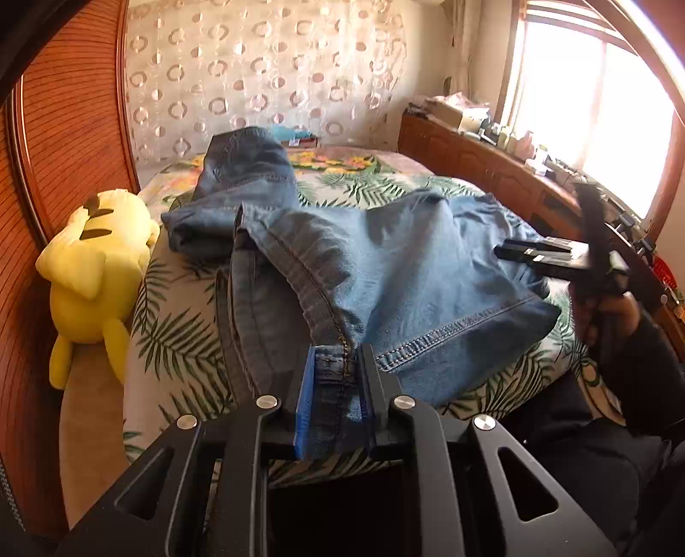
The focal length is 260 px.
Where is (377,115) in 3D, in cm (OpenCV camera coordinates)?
(34.8, -142.9, 184.5)

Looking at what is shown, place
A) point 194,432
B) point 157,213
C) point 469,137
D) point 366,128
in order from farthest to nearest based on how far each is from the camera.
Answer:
point 366,128 > point 469,137 > point 157,213 > point 194,432

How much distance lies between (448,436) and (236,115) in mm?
2127

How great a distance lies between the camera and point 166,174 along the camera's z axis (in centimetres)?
95.6

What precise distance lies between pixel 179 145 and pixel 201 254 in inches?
76.99

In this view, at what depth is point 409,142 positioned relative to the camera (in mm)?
1951

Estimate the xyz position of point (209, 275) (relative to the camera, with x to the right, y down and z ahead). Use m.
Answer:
(-0.134, -0.013, 0.259)

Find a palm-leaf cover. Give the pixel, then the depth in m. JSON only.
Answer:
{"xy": [180, 342], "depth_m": 0.199}

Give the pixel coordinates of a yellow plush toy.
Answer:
(94, 269)

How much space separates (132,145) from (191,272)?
2.070 metres

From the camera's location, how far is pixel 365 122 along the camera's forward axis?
1.871 metres

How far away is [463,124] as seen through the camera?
4.837 feet

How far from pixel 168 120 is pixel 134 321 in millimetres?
1993

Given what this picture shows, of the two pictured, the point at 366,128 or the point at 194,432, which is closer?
the point at 194,432

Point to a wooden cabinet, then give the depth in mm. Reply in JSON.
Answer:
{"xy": [492, 167], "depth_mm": 1341}

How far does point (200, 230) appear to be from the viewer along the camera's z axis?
0.765 ft

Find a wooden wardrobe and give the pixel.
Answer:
(56, 128)

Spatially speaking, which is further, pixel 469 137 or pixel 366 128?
pixel 366 128

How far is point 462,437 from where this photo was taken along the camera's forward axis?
0.063 meters

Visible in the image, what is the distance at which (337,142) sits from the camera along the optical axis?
1941 mm

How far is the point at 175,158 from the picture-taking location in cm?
158.9
